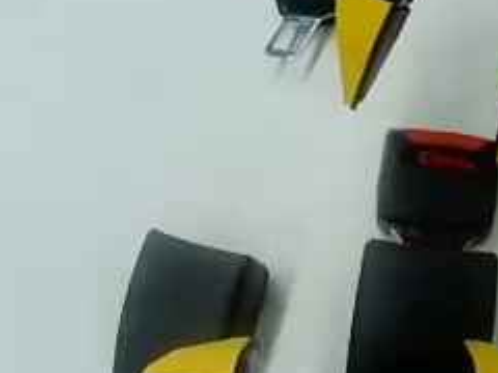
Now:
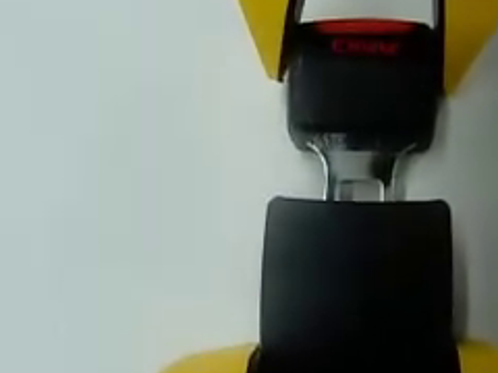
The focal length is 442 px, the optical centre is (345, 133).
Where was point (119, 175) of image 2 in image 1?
[87, 180]
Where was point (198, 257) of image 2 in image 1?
[118, 246]
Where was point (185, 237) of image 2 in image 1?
[115, 231]
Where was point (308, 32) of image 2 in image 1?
moved
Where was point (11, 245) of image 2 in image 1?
[8, 212]
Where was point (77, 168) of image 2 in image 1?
[63, 170]
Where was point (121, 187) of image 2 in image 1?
[86, 189]
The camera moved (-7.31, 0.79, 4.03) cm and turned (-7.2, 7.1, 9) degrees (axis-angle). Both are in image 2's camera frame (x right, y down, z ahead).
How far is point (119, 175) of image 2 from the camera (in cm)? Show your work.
Match in image 1: (87, 180)
Lens distortion: too large to triangulate
Depth ~ 15.1 cm
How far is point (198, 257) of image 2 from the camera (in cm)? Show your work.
Match in image 1: (118, 246)
Lens distortion: too large to triangulate
Depth ~ 13.7 cm
